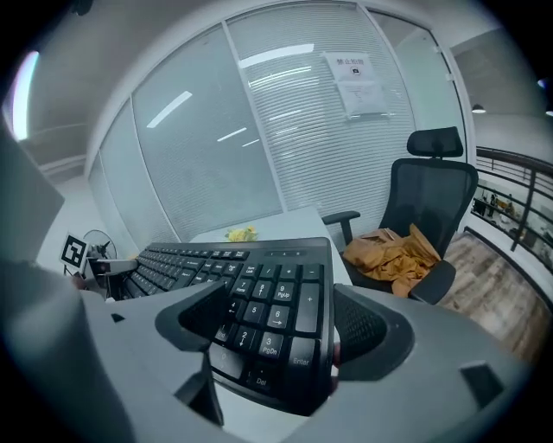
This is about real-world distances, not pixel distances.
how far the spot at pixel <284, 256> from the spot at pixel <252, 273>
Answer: Best guess: 30 millimeters.
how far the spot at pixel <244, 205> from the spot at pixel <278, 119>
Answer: Best guess: 589 millimeters.
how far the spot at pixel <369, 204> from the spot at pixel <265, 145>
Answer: Best guess: 787 millimeters.
